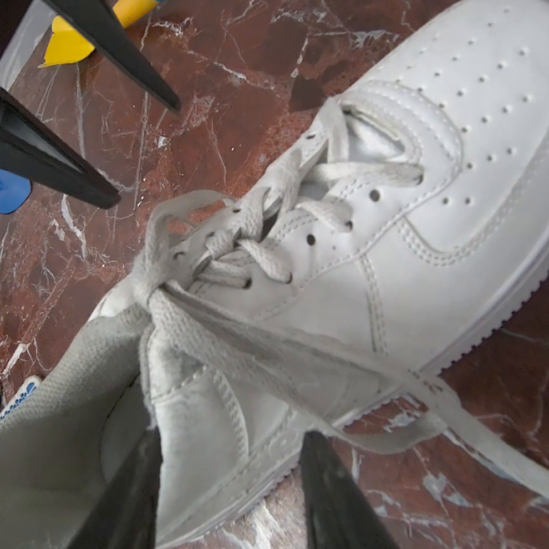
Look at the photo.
gripper pushed 20 mm where it points... still short of the shoe at (278, 319)? (yes/no)
Answer:
yes
If I want the fingers aimed exactly at the shoe at (278, 319), how do I shift them without going forward? Roughly is fine.
Answer:
18 mm right, 11 mm up
